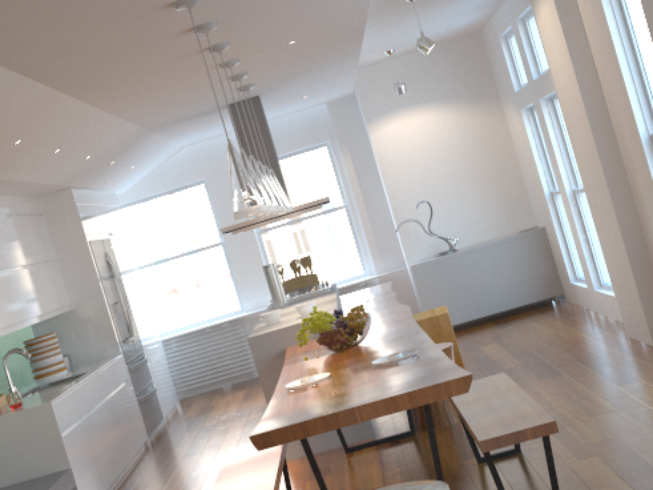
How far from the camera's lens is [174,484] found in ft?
25.6

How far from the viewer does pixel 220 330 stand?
1230cm

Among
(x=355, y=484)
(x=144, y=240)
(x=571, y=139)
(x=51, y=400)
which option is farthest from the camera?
(x=144, y=240)

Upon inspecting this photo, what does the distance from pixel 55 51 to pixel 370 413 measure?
7.40ft

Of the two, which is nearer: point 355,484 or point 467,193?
point 355,484

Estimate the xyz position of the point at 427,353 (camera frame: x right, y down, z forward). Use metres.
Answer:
(0.46, 0.50, 5.44)

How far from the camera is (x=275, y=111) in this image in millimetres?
11425

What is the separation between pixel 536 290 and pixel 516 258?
356mm

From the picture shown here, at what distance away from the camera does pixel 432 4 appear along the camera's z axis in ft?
29.5

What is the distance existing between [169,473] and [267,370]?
134cm

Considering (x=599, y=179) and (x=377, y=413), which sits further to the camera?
(x=599, y=179)

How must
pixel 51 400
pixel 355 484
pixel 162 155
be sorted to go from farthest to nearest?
pixel 162 155, pixel 51 400, pixel 355 484

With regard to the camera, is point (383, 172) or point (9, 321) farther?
point (383, 172)

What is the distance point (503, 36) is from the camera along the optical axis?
1085 centimetres

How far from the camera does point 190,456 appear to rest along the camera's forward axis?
872 cm

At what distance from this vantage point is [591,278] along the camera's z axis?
994 centimetres

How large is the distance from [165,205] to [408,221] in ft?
8.59

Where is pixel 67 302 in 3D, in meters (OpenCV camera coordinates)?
(-2.14, 0.48, 9.61)

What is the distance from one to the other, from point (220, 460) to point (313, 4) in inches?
136

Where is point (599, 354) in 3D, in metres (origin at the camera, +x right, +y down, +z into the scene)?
(1.83, 0.75, 8.17)

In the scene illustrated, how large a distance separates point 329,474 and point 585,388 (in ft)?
5.42

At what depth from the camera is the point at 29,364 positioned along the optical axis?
9.05 metres

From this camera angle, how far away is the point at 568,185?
32.5ft
